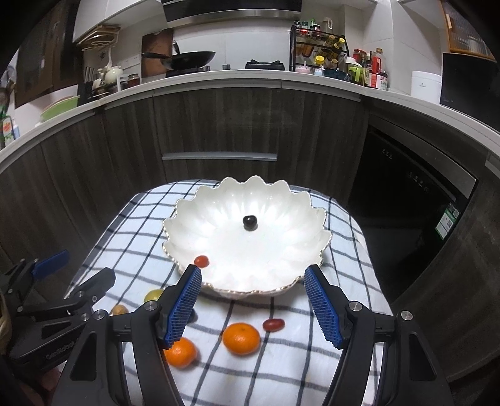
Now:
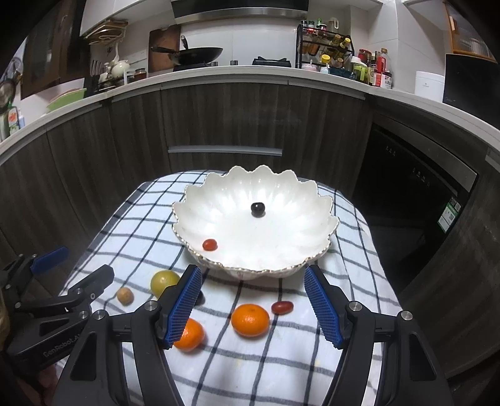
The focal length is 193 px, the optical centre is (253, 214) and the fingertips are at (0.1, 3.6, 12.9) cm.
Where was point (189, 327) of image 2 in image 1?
[182, 346]
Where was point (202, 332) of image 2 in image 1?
[195, 350]
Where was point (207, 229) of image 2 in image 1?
[199, 244]
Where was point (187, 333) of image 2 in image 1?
[179, 351]
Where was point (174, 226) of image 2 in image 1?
[165, 244]
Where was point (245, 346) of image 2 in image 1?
[237, 362]
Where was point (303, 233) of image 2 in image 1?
[295, 247]
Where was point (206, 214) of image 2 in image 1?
[197, 228]
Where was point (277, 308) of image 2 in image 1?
[268, 325]
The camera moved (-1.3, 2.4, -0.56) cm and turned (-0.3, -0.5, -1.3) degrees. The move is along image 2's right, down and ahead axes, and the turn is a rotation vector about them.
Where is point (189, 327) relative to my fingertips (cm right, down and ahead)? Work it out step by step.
Match in image 1: (182, 346)
Lens distortion: too large to triangulate
Depth by eye: about 18.2 cm
Right of the camera: about -7.1 cm
Down from the camera: about 12.6 cm
From the fingertips = (right, down, depth) - fingertips = (-7.1, 12.6, 18.2) - (0.1, 3.6, 12.9) = (-7.2, 9.0, 5.3) cm
Between the fingers? no
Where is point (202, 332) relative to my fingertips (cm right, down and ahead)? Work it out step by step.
Match in image 1: (195, 350)
Lens distortion: too large to triangulate
Depth by eye: about 18.7 cm
Right of the camera: about -5.8 cm
Down from the camera: about 13.6 cm
From the fingertips = (right, down, depth) - fingertips = (-5.8, 13.6, 18.7) - (0.1, 3.6, 12.9) = (-5.9, 10.0, 5.8) cm
Between the fingers? no
